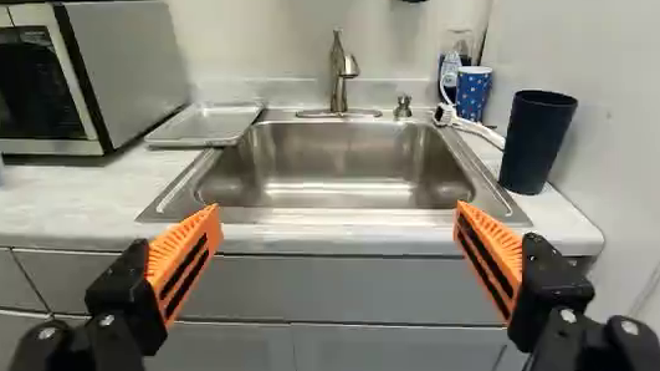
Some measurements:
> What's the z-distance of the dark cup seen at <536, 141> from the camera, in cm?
48.5 centimeters
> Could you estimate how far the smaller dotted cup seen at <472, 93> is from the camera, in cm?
78.8 centimeters
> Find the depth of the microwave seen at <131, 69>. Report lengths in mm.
682 millimeters
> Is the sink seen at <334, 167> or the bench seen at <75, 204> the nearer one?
the bench
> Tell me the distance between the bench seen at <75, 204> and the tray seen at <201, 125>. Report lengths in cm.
35.7 centimeters
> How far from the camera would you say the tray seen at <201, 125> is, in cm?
82.6 centimeters
